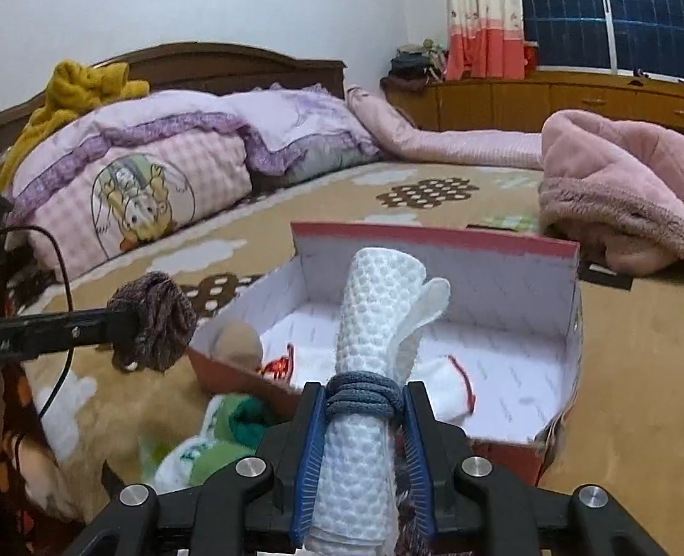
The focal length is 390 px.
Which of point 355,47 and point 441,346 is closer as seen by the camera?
point 441,346

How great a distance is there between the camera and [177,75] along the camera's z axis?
4.566ft

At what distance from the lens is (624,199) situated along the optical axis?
1.162 ft

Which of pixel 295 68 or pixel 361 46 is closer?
pixel 295 68

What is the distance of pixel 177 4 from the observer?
1.322 meters

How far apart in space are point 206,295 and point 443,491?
47.7 cm

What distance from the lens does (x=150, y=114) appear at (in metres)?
0.814

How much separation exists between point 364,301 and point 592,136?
491 mm

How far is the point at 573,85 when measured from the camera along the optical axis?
1735mm

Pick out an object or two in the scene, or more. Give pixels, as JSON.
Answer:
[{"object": "grey-blue cord", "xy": [367, 394]}]

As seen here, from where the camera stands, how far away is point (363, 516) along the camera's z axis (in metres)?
0.092

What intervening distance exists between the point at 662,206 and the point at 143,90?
44.91 inches

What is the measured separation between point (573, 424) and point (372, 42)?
2.776 meters

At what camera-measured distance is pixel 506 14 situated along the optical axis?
1958mm

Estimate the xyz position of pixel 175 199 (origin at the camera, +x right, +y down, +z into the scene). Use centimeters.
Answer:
(-39.5, -18.6, 84.6)

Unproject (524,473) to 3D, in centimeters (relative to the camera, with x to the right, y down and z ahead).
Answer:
(8.8, 9.5, 15.5)

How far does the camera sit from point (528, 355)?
0.901 feet

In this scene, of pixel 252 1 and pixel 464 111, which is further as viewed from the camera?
pixel 464 111
